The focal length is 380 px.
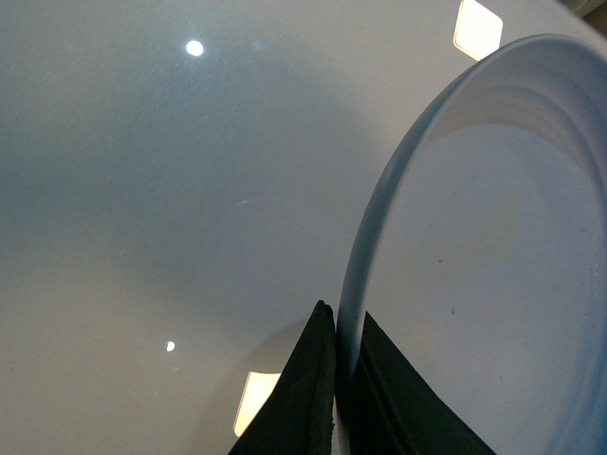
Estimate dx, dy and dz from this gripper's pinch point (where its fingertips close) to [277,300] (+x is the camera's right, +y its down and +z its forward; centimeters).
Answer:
(-2.7, 2.5, 15.9)

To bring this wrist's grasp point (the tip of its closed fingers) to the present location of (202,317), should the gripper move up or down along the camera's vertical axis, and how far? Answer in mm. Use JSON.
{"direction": "down", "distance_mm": 32}

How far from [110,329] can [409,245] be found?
0.183m

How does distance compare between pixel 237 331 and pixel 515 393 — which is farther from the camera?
pixel 237 331

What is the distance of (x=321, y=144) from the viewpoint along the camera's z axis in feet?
0.978

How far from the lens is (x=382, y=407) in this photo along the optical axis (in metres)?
0.068

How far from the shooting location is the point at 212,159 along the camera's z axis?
0.260 m

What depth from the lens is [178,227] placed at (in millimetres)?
244

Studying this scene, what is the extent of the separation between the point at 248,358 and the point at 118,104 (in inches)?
7.26

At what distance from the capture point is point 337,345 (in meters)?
0.087

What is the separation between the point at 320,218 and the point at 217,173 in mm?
81

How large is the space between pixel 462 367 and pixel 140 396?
180 millimetres

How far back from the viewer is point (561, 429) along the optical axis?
0.172 metres

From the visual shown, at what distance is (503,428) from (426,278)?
7.9 centimetres

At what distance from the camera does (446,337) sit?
13.4 centimetres

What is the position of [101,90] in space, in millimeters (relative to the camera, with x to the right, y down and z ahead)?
(-128, -91, 239)

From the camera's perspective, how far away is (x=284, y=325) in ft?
0.854

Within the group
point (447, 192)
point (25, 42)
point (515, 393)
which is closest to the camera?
point (447, 192)

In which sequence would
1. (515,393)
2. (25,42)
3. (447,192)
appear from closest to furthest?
1. (447,192)
2. (515,393)
3. (25,42)

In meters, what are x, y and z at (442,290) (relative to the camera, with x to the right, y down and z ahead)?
(0.049, 0.020, 0.133)

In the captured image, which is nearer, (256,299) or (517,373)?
(517,373)

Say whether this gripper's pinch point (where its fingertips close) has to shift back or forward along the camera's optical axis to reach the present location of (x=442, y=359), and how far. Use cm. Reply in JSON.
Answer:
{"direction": "forward", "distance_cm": 3.2}

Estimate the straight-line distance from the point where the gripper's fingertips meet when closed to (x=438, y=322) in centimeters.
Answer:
5.0

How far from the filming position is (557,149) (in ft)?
0.530

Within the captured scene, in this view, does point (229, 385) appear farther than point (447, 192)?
Yes

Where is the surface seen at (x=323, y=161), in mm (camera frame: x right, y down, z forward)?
(16, -56, 296)

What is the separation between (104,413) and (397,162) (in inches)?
8.54
